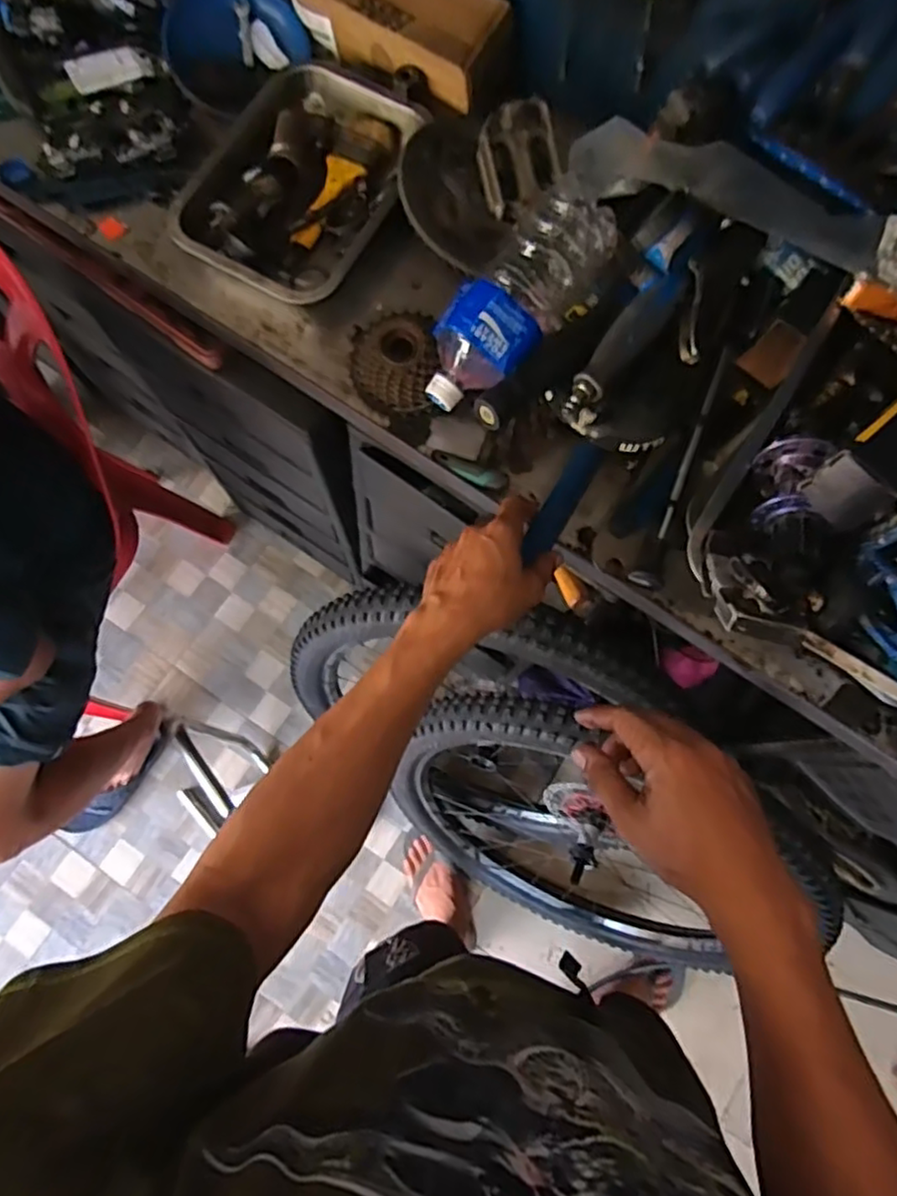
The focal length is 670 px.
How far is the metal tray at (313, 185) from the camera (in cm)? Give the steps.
Edge pixels: (364, 82), (232, 278)
Real span ≈ 23.7 cm
Apparent span = √((364 − 232)² + (278 − 82)²) = 236 px
Distance = focal length × real span / apparent span = 670 × 23.7 / 236 = 67.3 cm
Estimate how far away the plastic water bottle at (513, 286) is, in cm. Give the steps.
Edge pixels: (604, 206), (434, 405)
Real span ≈ 23.3 cm
Apparent span = √((604 − 434)² + (405 − 206)²) = 262 px
Distance = focal length × real span / apparent span = 670 × 23.3 / 262 = 59.6 cm
